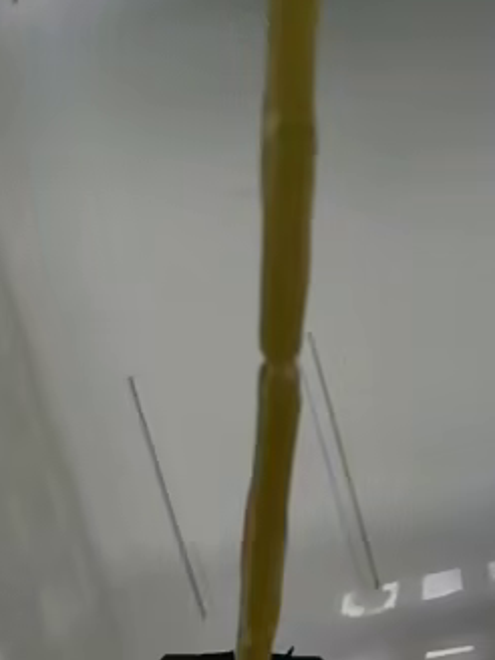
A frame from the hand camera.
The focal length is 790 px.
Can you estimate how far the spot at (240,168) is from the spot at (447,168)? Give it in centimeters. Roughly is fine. Around 5 cm, point to point.
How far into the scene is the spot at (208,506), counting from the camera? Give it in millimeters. About 227 mm.
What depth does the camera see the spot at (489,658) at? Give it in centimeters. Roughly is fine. The spot at (489,658) sits about 22 cm away.
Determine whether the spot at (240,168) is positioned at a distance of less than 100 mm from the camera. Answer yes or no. no
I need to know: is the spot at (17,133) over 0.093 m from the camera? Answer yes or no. yes
